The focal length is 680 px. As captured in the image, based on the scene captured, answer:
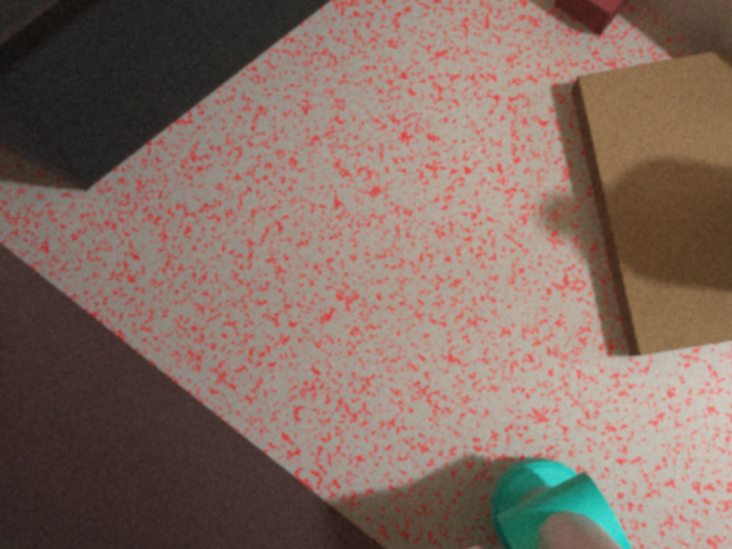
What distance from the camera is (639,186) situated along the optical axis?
0.516m

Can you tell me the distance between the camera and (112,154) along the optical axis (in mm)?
589

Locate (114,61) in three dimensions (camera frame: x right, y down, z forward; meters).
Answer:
(-0.222, -0.189, 0.602)

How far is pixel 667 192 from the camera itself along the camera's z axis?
51.3 cm

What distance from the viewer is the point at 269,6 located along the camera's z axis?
0.595m

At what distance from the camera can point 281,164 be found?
578mm

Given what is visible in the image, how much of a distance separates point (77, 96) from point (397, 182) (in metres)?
0.294

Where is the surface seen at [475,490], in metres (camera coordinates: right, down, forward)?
(0.085, 0.167, 0.521)

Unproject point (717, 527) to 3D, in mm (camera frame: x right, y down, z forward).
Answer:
(263, 189, 499)

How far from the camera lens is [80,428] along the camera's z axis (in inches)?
13.82

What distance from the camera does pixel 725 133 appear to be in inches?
20.28

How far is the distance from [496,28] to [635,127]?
14.8cm

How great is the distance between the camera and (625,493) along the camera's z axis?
509 millimetres

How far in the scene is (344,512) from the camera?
1.735 feet
